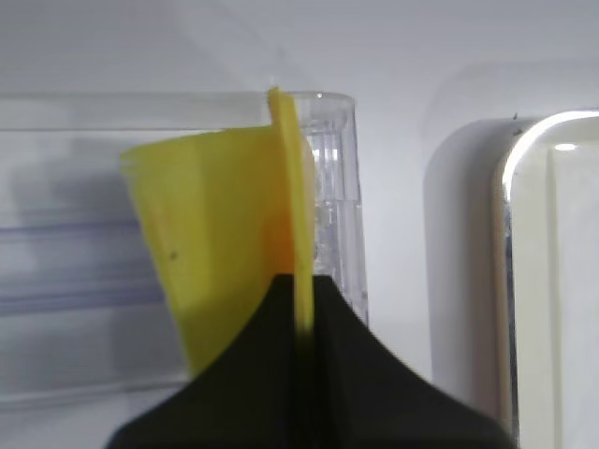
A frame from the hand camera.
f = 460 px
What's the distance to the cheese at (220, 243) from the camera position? 11.1 cm
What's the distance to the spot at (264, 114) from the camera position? 18.4 cm
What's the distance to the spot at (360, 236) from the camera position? 19.1 cm
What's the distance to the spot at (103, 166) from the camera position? 18.2 cm
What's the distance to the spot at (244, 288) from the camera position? 11.3 cm
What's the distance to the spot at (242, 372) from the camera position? 7.3 cm
